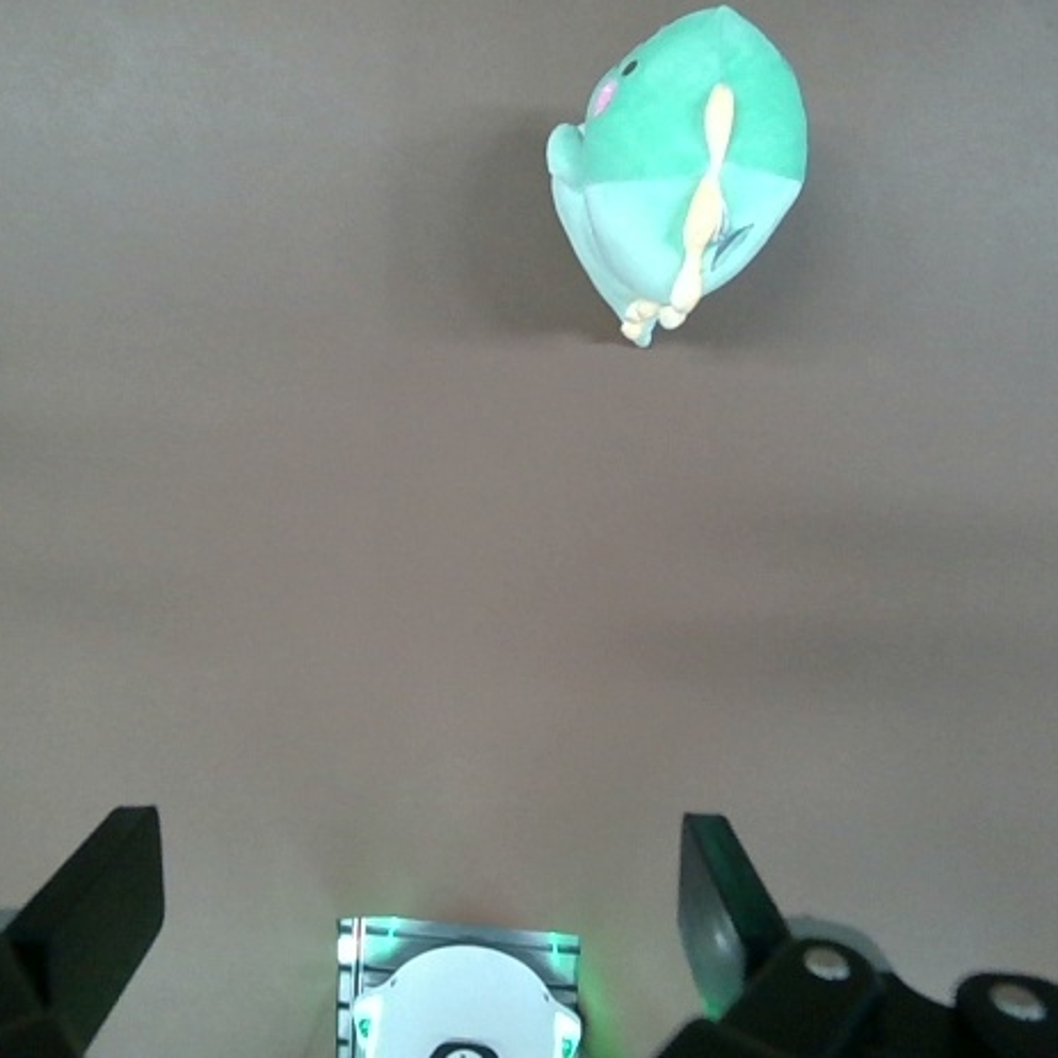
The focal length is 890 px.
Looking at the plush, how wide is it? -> 108 millimeters
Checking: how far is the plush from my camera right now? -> 379 millimeters
